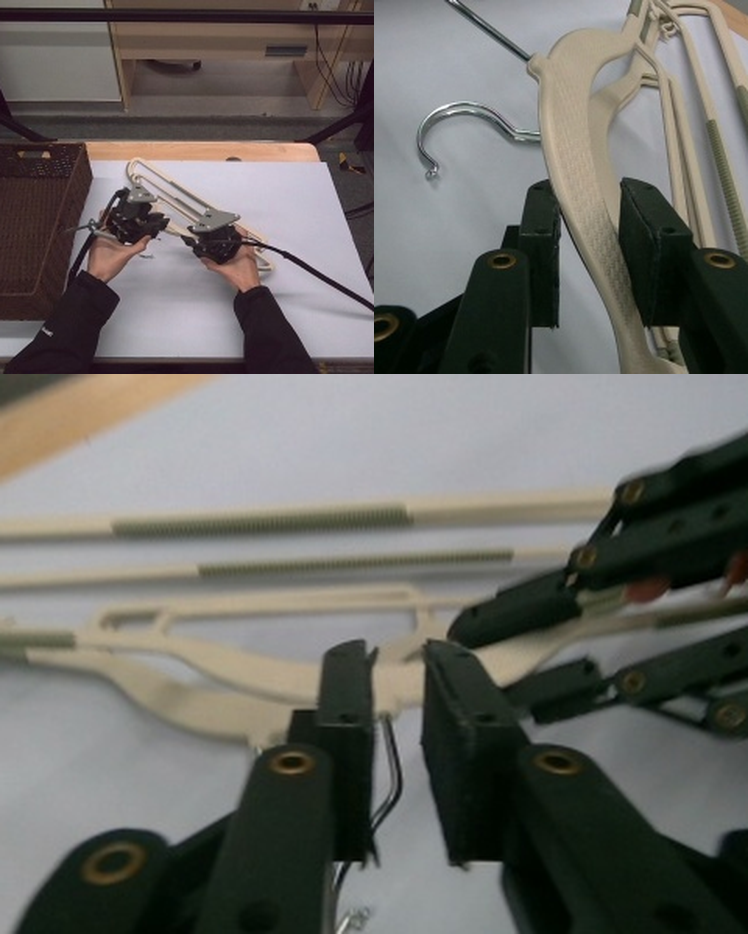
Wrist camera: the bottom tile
Input: Could you estimate how much farther the spot at pixel x=693, y=444 is from the camera than the spot at pixel x=609, y=543 in millimeters? Answer in a sentence.
Output: My estimate is 165 millimeters.
Input: Estimate the distance that separates the spot at pixel x=680, y=421 and the spot at pixel x=67, y=601. Give it in millimeters. Tell me briefly.
Output: Approximately 375 millimeters.
Input: As seen in the photo, which lies farther from the camera: the spot at pixel x=680, y=421 or the spot at pixel x=127, y=553? Answer in a sentence.
Output: That's the spot at pixel x=680, y=421.
Input: is the spot at pixel x=67, y=601 nearer to camera compared to the spot at pixel x=148, y=480
Answer yes or no.
Output: Yes.
Input: what is distance between the spot at pixel x=213, y=554 and the spot at pixel x=609, y=543
Give it in millimeters. Answer in a sentence.
Output: It comes to 183 millimeters.
